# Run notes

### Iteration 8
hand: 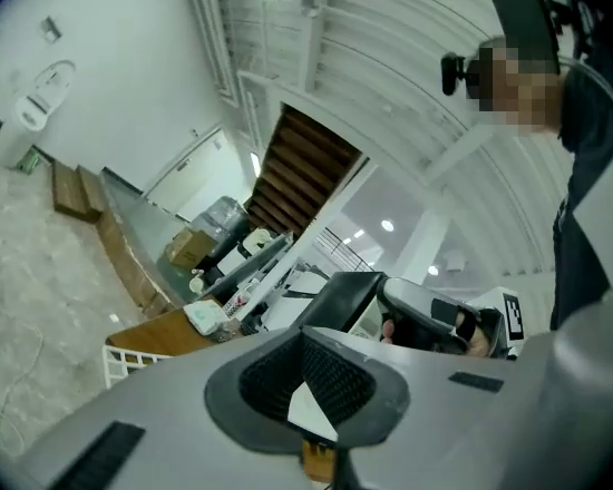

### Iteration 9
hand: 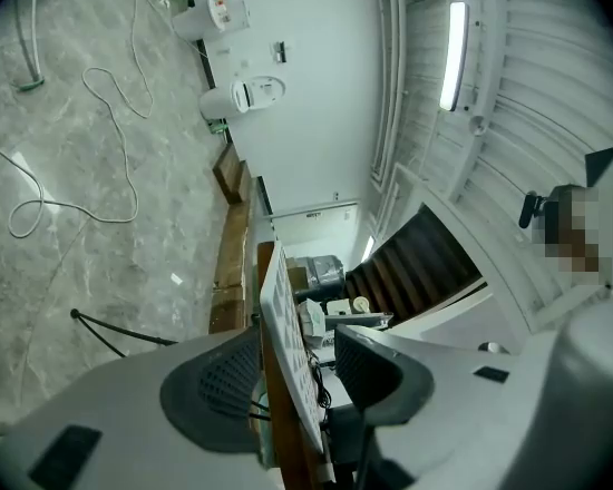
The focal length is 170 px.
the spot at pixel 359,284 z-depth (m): 3.1
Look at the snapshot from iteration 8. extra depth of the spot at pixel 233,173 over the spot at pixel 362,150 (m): 2.3
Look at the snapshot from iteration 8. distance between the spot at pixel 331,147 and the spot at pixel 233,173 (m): 3.1
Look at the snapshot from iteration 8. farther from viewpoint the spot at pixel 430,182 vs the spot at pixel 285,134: spot at pixel 285,134
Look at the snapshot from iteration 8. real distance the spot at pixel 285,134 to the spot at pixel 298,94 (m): 0.7
